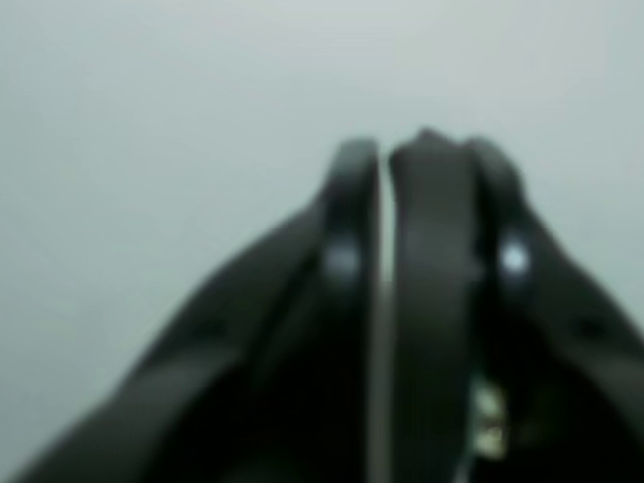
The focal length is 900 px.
Question: Give me the depth of the point at x=282, y=186. Use a full sentence.
Answer: From the look of it, the point at x=282, y=186 is 0.152m from the camera.

Question: What's the distance from my viewpoint to the point at x=35, y=62? Use a full sentence.
Answer: The point at x=35, y=62 appears at a camera distance of 0.143m.

Question: what is distance of the point at x=422, y=450 to the camera
Use a full sentence.
Answer: The point at x=422, y=450 is at a depth of 0.099m.

